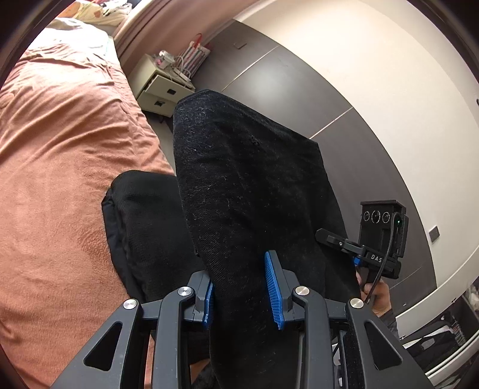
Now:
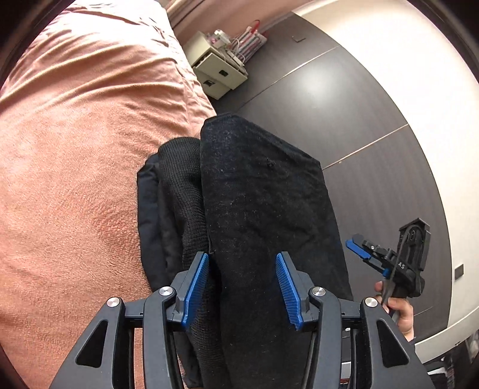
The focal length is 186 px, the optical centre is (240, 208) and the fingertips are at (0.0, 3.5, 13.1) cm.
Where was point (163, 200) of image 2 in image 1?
[118, 218]
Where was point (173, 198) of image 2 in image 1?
[123, 214]
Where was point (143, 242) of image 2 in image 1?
[111, 249]
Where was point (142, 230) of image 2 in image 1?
[110, 241]
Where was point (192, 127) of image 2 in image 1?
[139, 158]
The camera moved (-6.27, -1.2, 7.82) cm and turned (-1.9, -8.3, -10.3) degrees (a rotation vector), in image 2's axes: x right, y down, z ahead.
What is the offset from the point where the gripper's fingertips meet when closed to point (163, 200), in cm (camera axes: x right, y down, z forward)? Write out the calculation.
Match in image 1: (118, 218)
Lens distortion: too large to triangulate
Depth by eye ≈ 15.7 cm
Right of the camera ≈ -6.9 cm
Down from the camera ≈ -0.6 cm
Offset = (right, down, depth) − fingertips = (-6.9, -0.6, 15.7) − (0.0, 3.5, 13.1) = (-6.9, -4.1, 2.6) cm
Would the fingertips close on that exact spot? no
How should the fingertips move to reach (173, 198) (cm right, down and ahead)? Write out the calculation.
Match in image 1: (123, 214)
Lens distortion: too large to triangulate
Depth by eye ≈ 14.0 cm
Right of the camera ≈ -5.3 cm
Down from the camera ≈ -0.8 cm
Offset = (right, down, depth) − fingertips = (-5.3, -0.8, 14.0) − (0.0, 3.5, 13.1) = (-5.3, -4.3, 0.9) cm
Would the fingertips close on that exact spot? no
